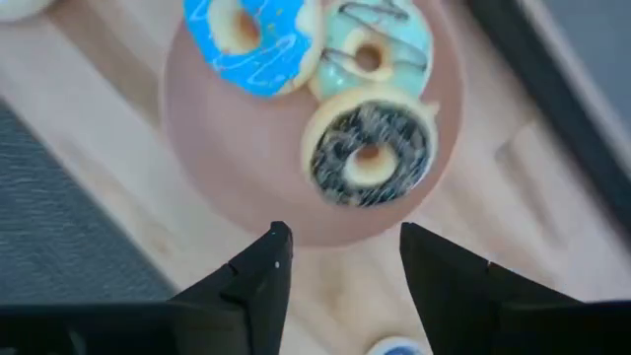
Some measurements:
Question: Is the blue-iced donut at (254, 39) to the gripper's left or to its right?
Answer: Left

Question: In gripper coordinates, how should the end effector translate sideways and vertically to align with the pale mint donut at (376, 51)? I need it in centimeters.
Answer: Right by 2.5 cm, up by 6.0 cm

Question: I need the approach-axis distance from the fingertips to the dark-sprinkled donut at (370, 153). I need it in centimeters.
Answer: 7.8 cm

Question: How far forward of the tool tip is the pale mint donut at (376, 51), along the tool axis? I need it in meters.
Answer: 0.111 m

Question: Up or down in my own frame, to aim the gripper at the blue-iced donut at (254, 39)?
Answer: Up

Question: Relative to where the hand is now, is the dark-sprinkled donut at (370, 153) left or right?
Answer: Right

